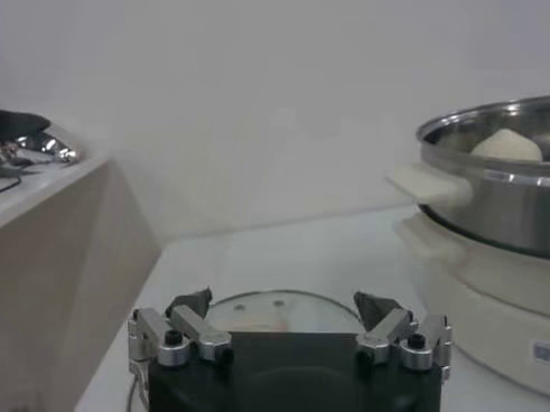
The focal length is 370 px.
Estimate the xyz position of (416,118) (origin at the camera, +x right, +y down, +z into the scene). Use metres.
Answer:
(0.259, -0.161, 0.678)

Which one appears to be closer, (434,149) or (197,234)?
(434,149)

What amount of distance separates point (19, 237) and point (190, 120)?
0.46m

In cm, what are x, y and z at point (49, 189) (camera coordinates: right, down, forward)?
(-32.7, -2.3, 52.7)

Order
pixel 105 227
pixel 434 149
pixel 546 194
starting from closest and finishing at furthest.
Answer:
pixel 546 194 < pixel 434 149 < pixel 105 227

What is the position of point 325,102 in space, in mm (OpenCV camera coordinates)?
(91, -188, 670)

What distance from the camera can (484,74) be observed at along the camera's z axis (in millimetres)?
647

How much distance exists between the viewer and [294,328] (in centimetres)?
45.5

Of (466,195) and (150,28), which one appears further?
(150,28)

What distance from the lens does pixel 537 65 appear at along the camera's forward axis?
640 mm

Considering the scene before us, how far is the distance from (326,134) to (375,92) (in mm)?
114

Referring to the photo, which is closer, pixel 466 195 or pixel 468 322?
pixel 466 195

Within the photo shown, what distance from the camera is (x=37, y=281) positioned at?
0.81 m

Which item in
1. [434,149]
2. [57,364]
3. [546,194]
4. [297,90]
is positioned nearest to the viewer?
[546,194]

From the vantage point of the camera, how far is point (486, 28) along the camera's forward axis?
0.62 m

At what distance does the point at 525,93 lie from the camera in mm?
659

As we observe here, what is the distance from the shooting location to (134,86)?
0.66m

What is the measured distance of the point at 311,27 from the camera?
2.041ft

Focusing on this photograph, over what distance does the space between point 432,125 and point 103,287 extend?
2.430 feet

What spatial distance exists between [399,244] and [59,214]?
2.192 feet

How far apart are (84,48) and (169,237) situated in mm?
385

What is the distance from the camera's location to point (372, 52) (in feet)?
2.09

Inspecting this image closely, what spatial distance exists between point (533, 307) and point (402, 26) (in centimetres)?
49.8
